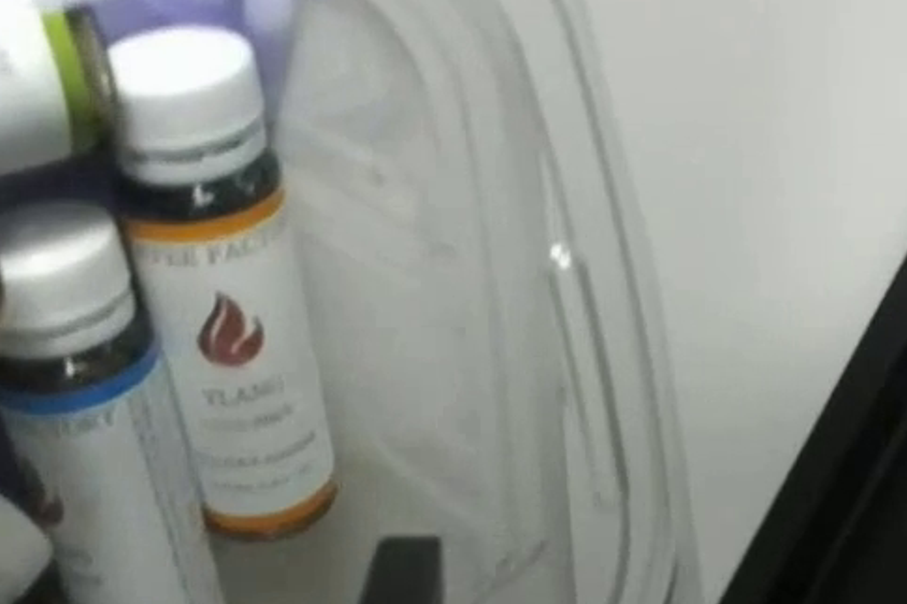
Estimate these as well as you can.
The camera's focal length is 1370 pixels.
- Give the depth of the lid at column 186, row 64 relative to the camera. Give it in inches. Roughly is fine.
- approximately 7 inches
